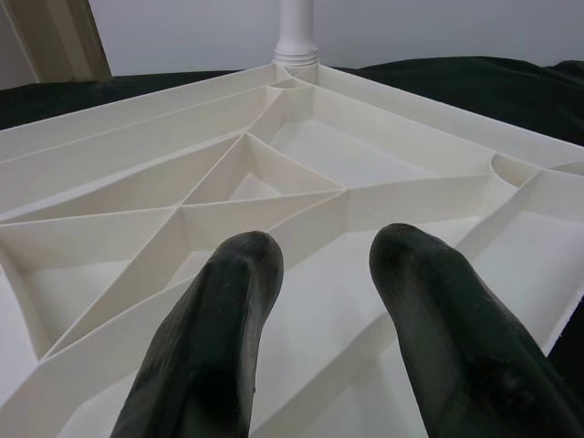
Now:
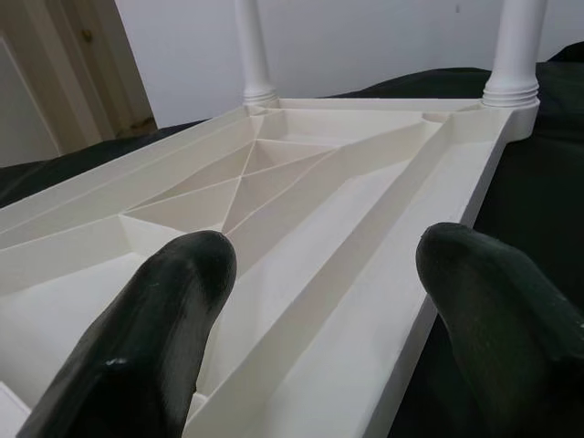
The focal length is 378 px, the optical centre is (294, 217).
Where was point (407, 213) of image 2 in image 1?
hidden
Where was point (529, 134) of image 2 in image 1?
out of view
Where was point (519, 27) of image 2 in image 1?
out of view
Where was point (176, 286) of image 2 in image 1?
on the gripper
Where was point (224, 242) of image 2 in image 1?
on the gripper
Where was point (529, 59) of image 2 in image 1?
out of view
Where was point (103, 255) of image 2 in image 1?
out of view
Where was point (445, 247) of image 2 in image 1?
on the gripper
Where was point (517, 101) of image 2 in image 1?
out of view
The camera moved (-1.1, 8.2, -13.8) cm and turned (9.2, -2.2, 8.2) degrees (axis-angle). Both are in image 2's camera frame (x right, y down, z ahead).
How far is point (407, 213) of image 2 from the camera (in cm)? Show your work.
Match in image 1: hidden, so can't triangulate
Estimated depth: about 25.5 cm
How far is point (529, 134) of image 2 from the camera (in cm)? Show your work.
Match in image 1: out of view, so can't triangulate
Estimated depth: about 39.0 cm
